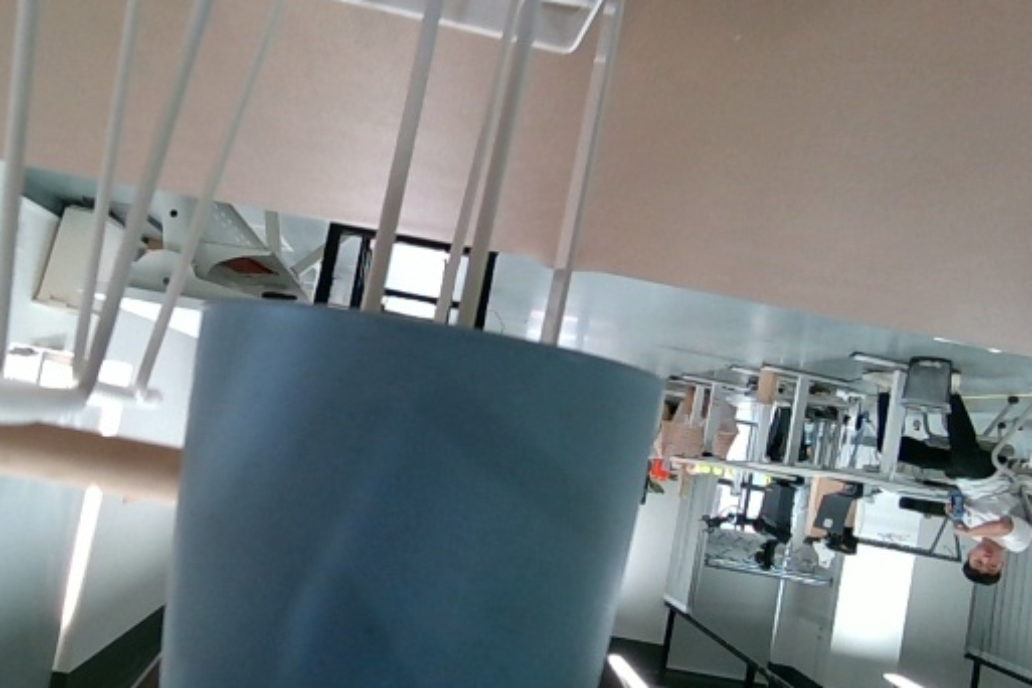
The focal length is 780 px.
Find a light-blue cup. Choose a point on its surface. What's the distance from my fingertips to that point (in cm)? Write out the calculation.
Where the fingertips would meet: pixel (385, 675), depth: about 16.4 cm
Light-blue cup: pixel (409, 503), depth: about 9.9 cm
Forward = object depth - fingertip depth = 9.9 - 16.4 = -6.5 cm
Right of the fingertips: about 0.7 cm
Down from the fingertips: about -4.7 cm
Total distance = sqrt(forward^2 + right^2 + down^2) = sqrt((-6.5)^2 + 0.7^2 + (-4.7)^2) = 8.1 cm
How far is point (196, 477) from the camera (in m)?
0.11
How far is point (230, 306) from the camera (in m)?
0.11
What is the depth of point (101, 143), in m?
0.51
